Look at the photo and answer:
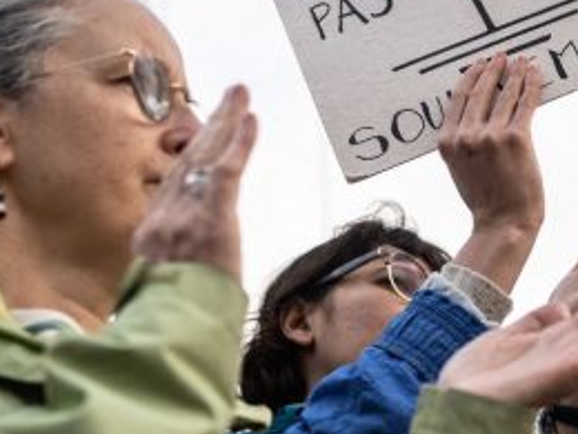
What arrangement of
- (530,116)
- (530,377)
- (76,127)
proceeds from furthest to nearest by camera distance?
(530,116), (76,127), (530,377)

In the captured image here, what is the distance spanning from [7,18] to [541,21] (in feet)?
2.77

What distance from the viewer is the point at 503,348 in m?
1.77

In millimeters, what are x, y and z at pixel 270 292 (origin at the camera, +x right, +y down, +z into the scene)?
(-33, 133, 3166)

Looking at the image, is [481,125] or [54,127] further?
[481,125]

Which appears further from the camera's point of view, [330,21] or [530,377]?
[330,21]

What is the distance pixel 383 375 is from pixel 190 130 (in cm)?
49

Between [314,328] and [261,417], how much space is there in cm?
104

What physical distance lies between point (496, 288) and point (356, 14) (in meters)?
0.50

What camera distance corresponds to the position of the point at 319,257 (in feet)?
10.3

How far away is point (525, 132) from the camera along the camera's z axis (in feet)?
7.97

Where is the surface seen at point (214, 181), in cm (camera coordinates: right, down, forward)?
(-7, -3, 161)

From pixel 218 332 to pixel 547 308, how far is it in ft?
1.56

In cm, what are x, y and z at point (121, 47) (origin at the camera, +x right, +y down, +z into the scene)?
(-19, -19, 206)

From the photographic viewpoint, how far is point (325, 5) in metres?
2.63

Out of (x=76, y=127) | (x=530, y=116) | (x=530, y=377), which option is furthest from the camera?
(x=530, y=116)

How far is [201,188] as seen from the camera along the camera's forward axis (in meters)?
1.61

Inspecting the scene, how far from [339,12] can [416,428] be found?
108 cm

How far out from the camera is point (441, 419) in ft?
5.38

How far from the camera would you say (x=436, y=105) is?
2560 millimetres

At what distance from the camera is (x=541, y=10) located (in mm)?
2614

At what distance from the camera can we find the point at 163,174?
1.99 metres
